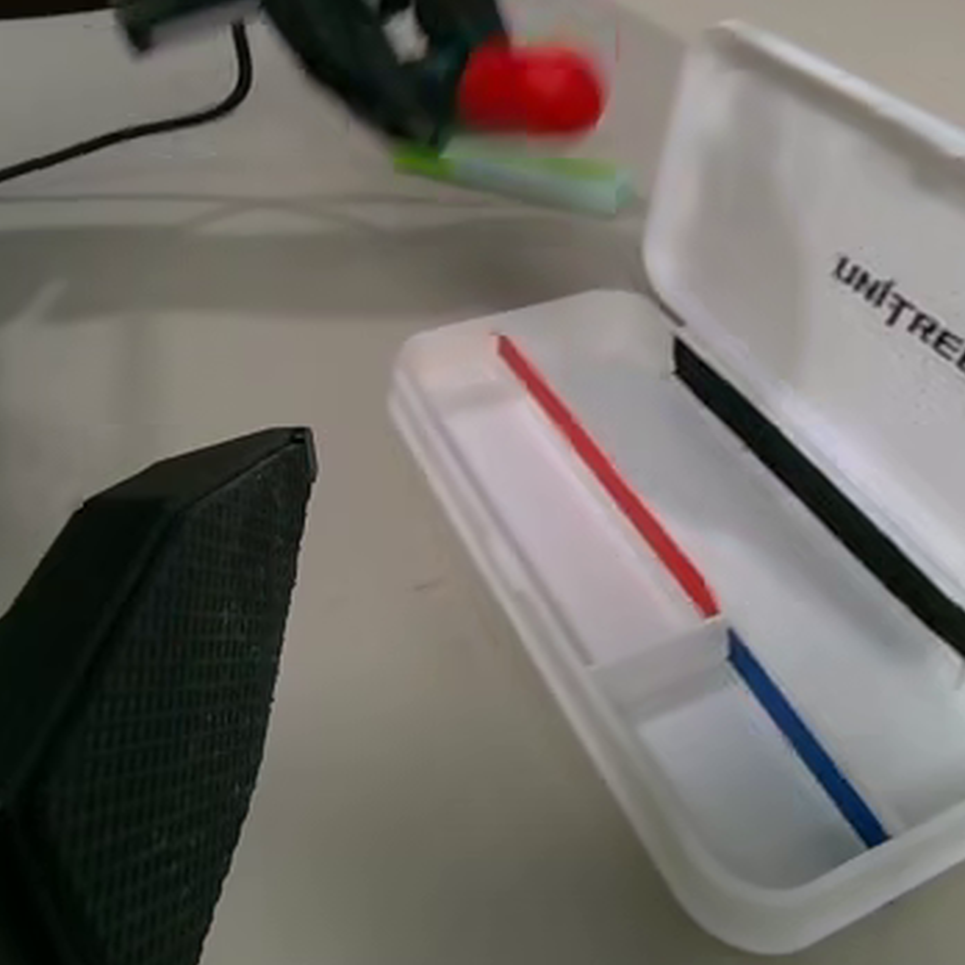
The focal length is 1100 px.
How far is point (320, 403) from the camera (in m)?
0.331
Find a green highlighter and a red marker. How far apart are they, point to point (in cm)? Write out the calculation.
Green highlighter: pixel (514, 170), depth ≈ 44.1 cm
Red marker: pixel (519, 90), depth ≈ 20.3 cm
Gap in the image plane ≈ 3.6 cm
Depth gap = 44.1 − 20.3 = 23.8 cm
Total distance = √(gap in the image plane² + depth gap²) = √(3.6² + 23.8²) = 24.1 cm
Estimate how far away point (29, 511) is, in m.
0.289
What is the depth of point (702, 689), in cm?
24.1
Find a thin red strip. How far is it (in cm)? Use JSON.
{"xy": [514, 359], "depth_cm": 32.6}
